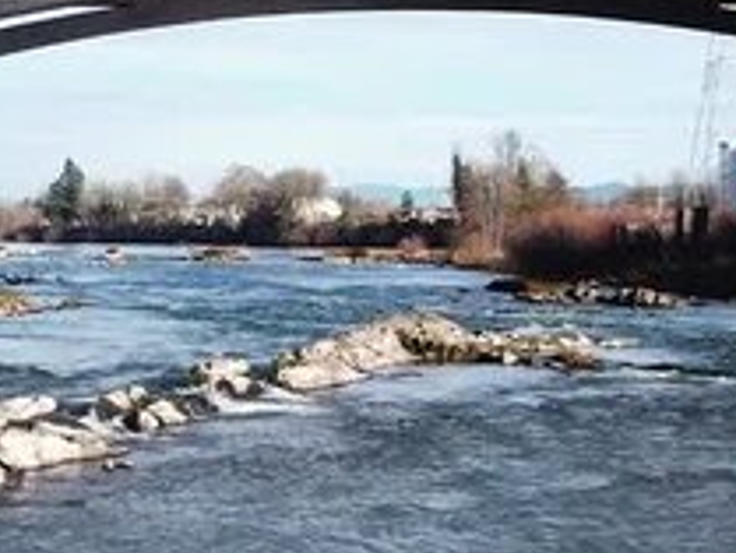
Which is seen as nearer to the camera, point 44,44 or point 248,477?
point 248,477

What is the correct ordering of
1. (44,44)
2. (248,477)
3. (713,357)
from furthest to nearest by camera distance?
(44,44) → (713,357) → (248,477)

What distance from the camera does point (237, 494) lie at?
12.1m

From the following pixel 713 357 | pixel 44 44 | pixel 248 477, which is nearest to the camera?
pixel 248 477

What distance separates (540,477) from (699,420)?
410 centimetres

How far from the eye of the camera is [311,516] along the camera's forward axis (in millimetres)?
11428

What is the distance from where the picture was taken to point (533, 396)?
62.3ft

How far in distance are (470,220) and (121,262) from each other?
1818 centimetres

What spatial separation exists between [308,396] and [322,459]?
4.85 meters

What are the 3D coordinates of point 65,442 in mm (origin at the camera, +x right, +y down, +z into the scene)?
(-2708, 1478, 13629)

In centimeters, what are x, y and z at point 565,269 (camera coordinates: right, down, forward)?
(675, -25, 5264)

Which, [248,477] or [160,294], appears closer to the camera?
[248,477]

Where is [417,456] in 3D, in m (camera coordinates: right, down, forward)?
(0.46, 1.67, 14.29)

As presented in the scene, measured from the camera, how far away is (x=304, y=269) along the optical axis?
60460mm

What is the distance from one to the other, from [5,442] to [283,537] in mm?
3577

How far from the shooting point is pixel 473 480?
42.9 feet

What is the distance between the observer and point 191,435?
49.5 feet

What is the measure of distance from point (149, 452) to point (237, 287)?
101 ft

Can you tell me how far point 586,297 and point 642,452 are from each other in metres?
25.2

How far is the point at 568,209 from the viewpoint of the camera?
223ft

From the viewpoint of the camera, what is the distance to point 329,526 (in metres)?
11.1

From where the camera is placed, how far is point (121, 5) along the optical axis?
35.0 m
